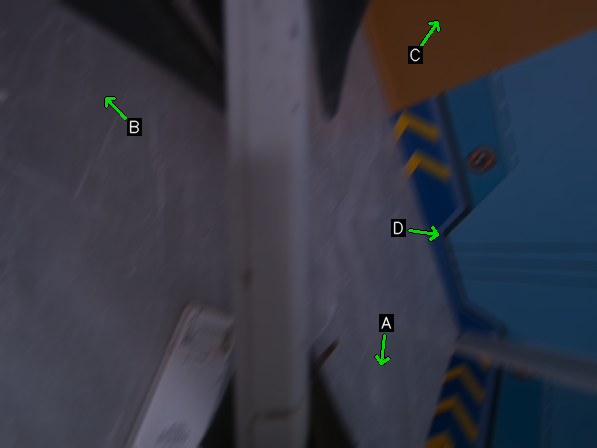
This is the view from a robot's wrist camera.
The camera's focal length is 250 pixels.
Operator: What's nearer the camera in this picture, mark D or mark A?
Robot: mark A
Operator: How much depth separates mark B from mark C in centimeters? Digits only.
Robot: 24.8
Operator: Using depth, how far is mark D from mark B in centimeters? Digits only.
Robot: 66.8
